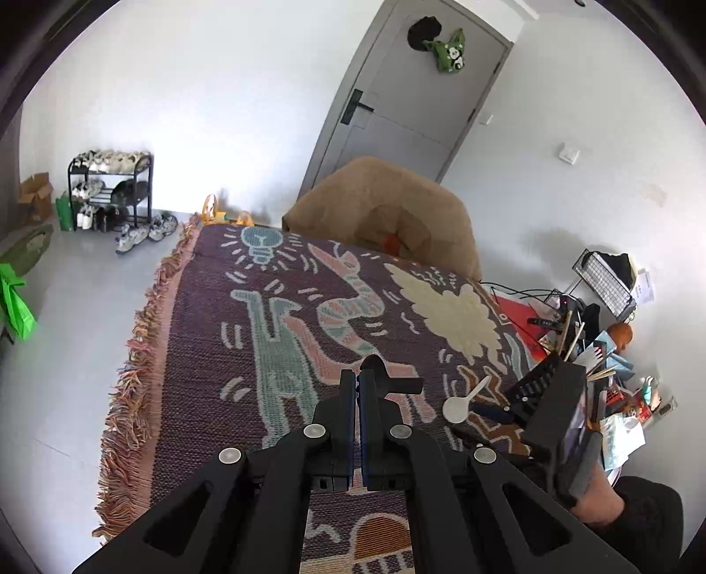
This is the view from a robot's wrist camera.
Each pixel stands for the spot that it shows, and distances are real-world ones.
direct distance the spot at (527,363)–the spot at (231,166): 174.4 cm
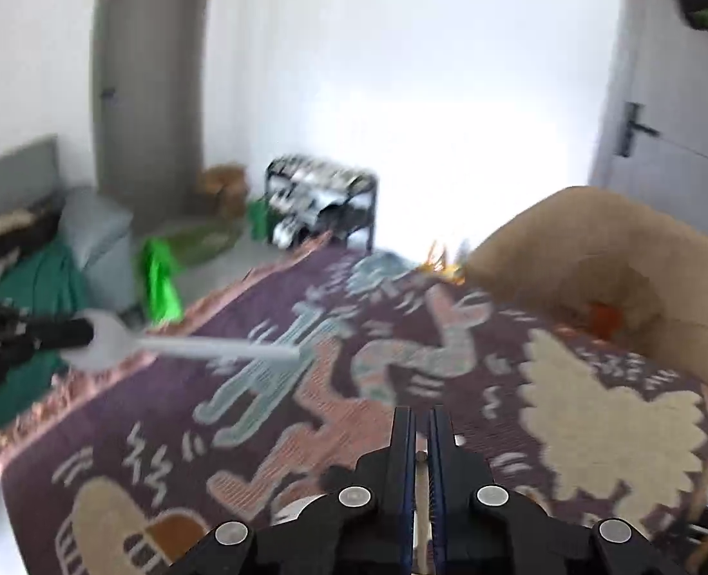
direct distance the spot at (484,552)–the spot at (608,187): 171.0 cm
